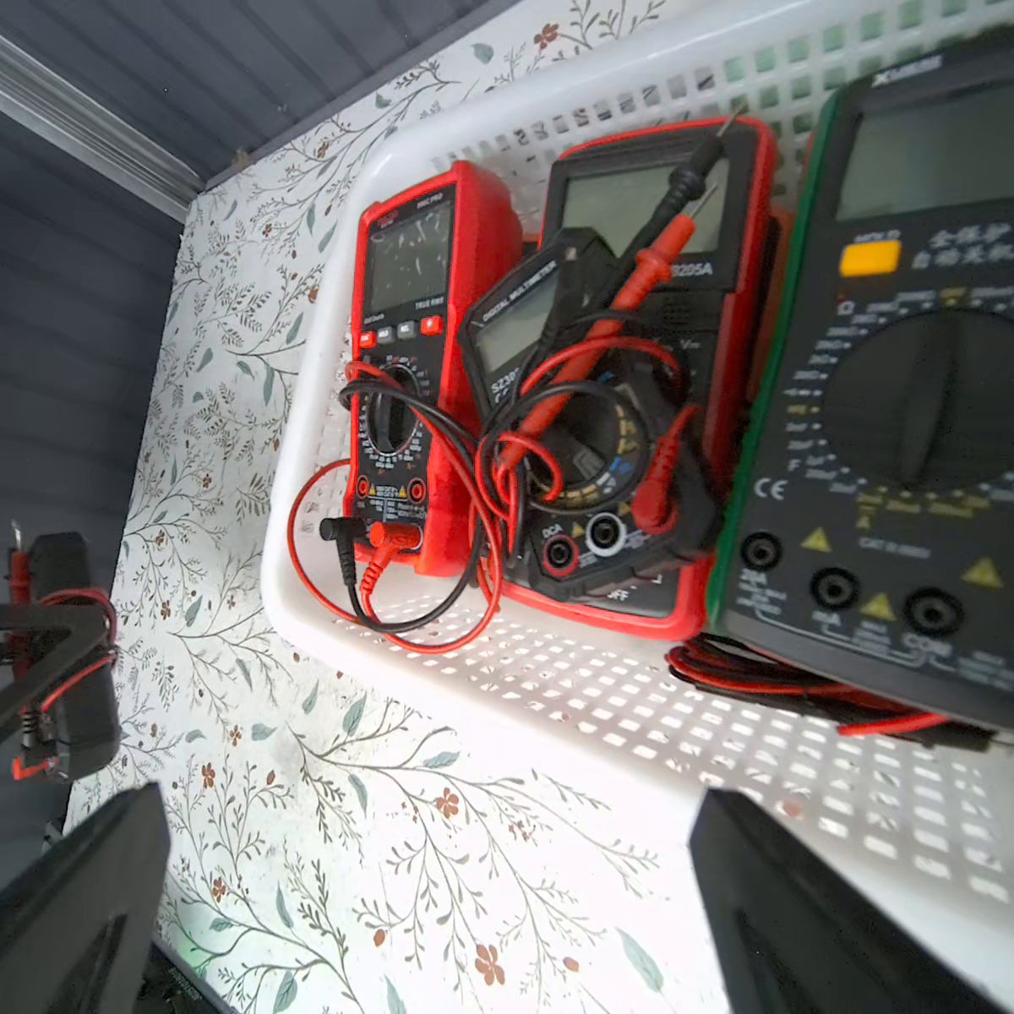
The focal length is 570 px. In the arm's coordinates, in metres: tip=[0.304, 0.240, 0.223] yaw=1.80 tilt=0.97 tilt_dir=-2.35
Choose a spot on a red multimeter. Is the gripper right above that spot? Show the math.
Red multimeter: at (422, 352)
Going straight down, the gripper lands at: (662, 760)
Offset right in the image ~ -0.086 m
Offset up in the image ~ 0.160 m
Image right, in the arm's axes = (cos(yaw), sin(yaw)) = (cos(1.80), sin(1.80)) = (-0.227, 0.974)
Image up, in the arm's axes = (-sin(yaw), cos(yaw)) = (-0.974, -0.227)
Move = offset right * image right + offset up * image up = -0.086 * (-0.227, 0.974) + 0.160 * (-0.974, -0.227) = (-0.136, -0.120) m
Target = tip + move = (0.304, 0.240) + (-0.136, -0.120) = (0.168, 0.120) m
Length of the move = sqrt((-0.136)**2 + (-0.120)**2) = 0.181 m
Lined up (within 0.02 m)? 0.181 >= 0.02, so no
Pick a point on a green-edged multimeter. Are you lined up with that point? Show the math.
Green-edged multimeter: at (964, 395)
Going straight down, the gripper lands at: (662, 760)
Offset right in the image ~ 0.088 m
Offset up in the image ~ 0.084 m
Image right, in the arm's axes = (cos(yaw), sin(yaw)) = (cos(1.80), sin(1.80)) = (-0.227, 0.974)
Image up, in the arm's axes = (-sin(yaw), cos(yaw)) = (-0.974, -0.227)
Move = offset right * image right + offset up * image up = 0.088 * (-0.227, 0.974) + 0.084 * (-0.974, -0.227) = (-0.102, 0.067) m
Target = tip + move = (0.304, 0.240) + (-0.102, 0.067) = (0.202, 0.307) m
Length of the move = sqrt((-0.102)**2 + 0.067**2) = 0.122 m
Lined up (within 0.02 m)? 0.122 >= 0.02, so no
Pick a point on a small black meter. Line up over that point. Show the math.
Small black meter: at (513, 325)
Going straight down, the gripper lands at: (662, 760)
Offset right in the image ~ -0.031 m
Offset up in the image ~ 0.146 m
Image right, in the arm's axes = (cos(yaw), sin(yaw)) = (cos(1.80), sin(1.80)) = (-0.227, 0.974)
Image up, in the arm's axes = (-sin(yaw), cos(yaw)) = (-0.974, -0.227)
Move = offset right * image right + offset up * image up = -0.031 * (-0.227, 0.974) + 0.146 * (-0.974, -0.227) = (-0.135, -0.063) m
Target = tip + move = (0.304, 0.240) + (-0.135, -0.063) = (0.169, 0.177) m
Length of the move = sqrt((-0.135)**2 + (-0.063)**2) = 0.149 m
Lined up already (within 0.02 m)? 0.149 >= 0.02, so no
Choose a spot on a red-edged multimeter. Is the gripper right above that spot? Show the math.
Red-edged multimeter: at (729, 290)
Going straight down, the gripper lands at: (662, 760)
Offset right in the image ~ 0.039 m
Offset up in the image ~ 0.151 m
Image right, in the arm's axes = (cos(yaw), sin(yaw)) = (cos(1.80), sin(1.80)) = (-0.227, 0.974)
Image up, in the arm's axes = (-sin(yaw), cos(yaw)) = (-0.974, -0.227)
Move = offset right * image right + offset up * image up = 0.039 * (-0.227, 0.974) + 0.151 * (-0.974, -0.227) = (-0.156, 0.004) m
Target = tip + move = (0.304, 0.240) + (-0.156, 0.004) = (0.148, 0.244) m
Length of the move = sqrt((-0.156)**2 + 0.004**2) = 0.156 m
Lined up (within 0.02 m)? 0.156 >= 0.02, so no
